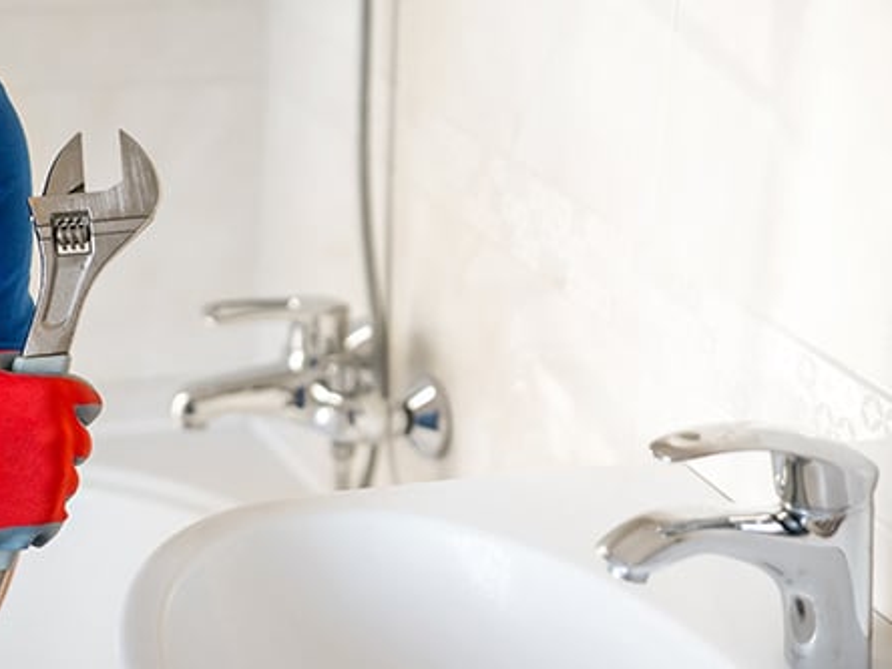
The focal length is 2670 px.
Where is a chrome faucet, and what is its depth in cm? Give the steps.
Position in the image: (318, 384)
Opposite edges: (207, 320), (449, 424)
Size in the image = sqrt((449 - 207)**2 + (424 - 320)**2) = 263 px
Actual size ~ 23.3 cm
Distance = focal length * actual size / size in the image = 2670 * 23.3 / 263 = 236.5 cm
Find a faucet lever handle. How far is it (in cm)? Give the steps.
Position in the image: (790, 463)
Opposite edges: (657, 438), (872, 487)
Size in the image = sqrt((872 - 657)**2 + (487 - 438)**2) = 221 px
Actual size ~ 12.4 cm
Distance = focal length * actual size / size in the image = 2670 * 12.4 / 221 = 149.8 cm
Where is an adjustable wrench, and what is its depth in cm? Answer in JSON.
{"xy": [53, 332], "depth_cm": 153.9}
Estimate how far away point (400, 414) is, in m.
2.298
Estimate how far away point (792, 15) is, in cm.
163.8
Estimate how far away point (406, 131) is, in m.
2.290
